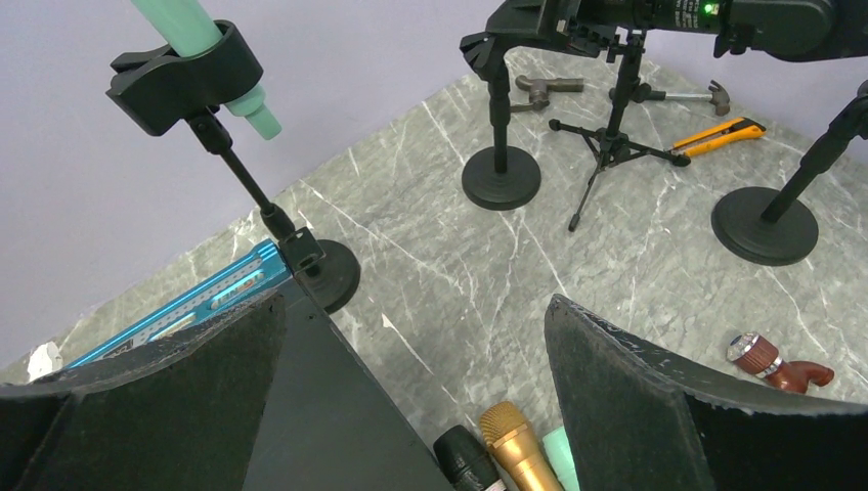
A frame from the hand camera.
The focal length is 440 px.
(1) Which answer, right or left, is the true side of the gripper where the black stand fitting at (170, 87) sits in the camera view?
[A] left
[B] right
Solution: A
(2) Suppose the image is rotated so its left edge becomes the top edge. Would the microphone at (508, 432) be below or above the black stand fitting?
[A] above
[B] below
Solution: B
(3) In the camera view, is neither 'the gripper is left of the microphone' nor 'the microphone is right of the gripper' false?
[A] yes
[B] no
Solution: A
